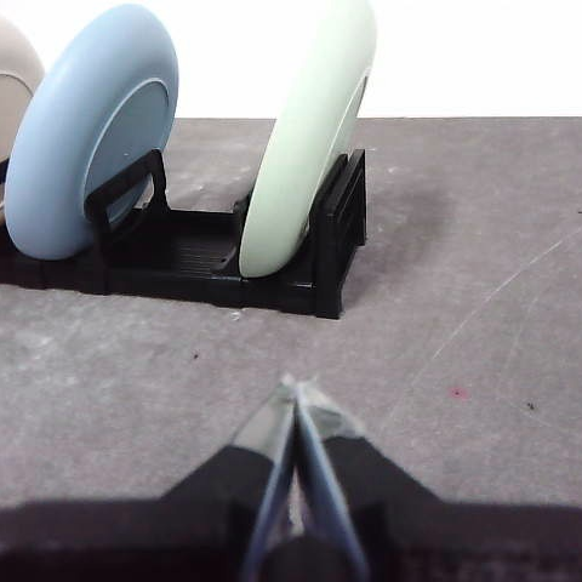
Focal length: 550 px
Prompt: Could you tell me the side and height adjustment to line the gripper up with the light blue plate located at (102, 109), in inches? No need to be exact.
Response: Left by 5 inches and up by 2 inches.

